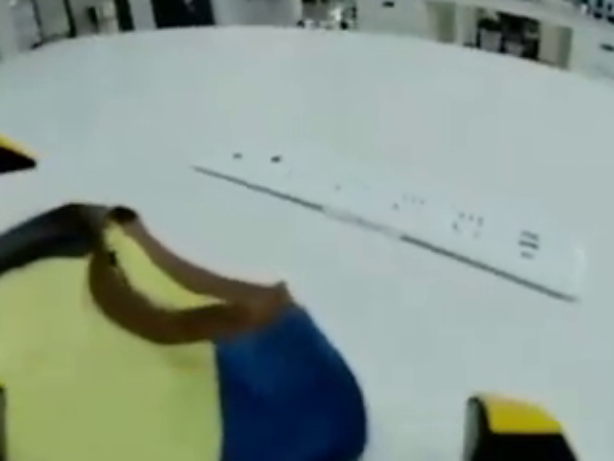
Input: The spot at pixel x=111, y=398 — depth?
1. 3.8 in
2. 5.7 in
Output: 2
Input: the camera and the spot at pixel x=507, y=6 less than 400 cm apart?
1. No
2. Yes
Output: 2
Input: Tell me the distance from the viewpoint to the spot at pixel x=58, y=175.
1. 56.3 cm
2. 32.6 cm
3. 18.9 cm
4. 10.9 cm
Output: 2
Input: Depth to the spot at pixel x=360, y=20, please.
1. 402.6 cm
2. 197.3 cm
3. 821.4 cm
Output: 2
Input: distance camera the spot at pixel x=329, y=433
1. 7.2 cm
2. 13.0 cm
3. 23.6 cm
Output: 2
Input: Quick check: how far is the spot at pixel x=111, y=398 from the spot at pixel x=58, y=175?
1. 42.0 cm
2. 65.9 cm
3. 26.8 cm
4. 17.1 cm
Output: 3
